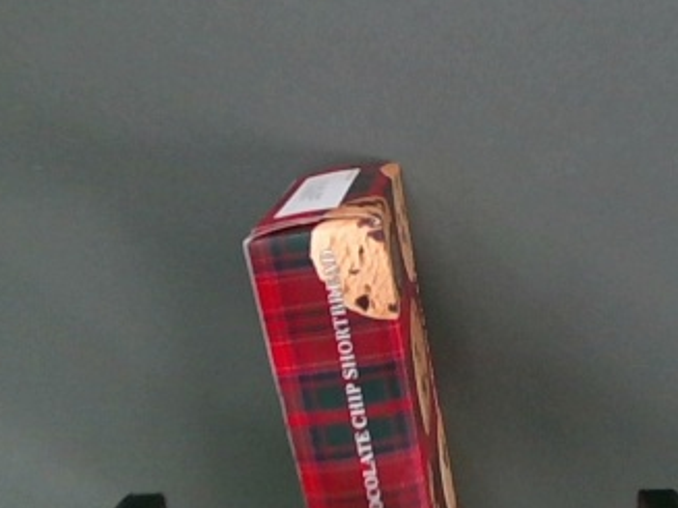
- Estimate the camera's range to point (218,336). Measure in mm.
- 334 millimeters
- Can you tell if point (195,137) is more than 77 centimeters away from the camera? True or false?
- false
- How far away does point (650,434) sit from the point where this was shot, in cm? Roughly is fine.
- 33 centimeters
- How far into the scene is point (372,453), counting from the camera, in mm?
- 246 millimeters
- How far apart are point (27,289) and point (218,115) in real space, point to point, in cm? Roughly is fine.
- 10 centimeters
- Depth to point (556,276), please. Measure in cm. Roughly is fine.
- 31 centimeters
